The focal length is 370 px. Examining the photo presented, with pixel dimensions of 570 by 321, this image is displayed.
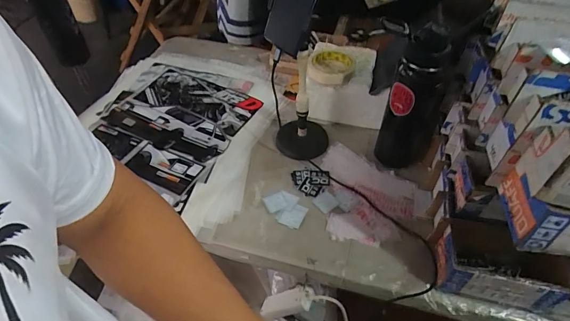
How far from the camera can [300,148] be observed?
764 millimetres

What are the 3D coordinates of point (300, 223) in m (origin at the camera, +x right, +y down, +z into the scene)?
(0.027, 0.109, 0.645)

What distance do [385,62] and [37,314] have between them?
0.692m

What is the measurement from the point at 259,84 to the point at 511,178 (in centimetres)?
60.5

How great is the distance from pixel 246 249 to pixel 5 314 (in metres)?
0.468

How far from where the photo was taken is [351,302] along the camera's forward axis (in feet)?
4.052

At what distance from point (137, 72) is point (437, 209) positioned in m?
0.777

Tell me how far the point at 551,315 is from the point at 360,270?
27.6 centimetres

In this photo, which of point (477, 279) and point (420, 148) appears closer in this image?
point (477, 279)

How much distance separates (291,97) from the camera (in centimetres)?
89.7

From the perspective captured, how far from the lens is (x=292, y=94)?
0.902 m

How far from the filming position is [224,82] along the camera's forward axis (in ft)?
2.974

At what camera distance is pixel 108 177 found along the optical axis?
0.306 m

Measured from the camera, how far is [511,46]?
50.4cm

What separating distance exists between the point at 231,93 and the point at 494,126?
57.0 centimetres

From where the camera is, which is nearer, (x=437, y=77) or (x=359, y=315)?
(x=437, y=77)

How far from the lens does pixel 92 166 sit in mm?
287

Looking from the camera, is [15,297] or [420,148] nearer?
[15,297]

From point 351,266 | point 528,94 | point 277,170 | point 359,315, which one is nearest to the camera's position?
point 528,94

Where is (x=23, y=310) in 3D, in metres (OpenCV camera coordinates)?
(-0.116, 0.067, 0.164)

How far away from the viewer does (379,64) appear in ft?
2.451

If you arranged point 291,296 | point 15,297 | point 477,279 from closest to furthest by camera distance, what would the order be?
1. point 15,297
2. point 477,279
3. point 291,296

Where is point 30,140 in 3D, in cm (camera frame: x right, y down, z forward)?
(-14.2, -1.1, 20.5)
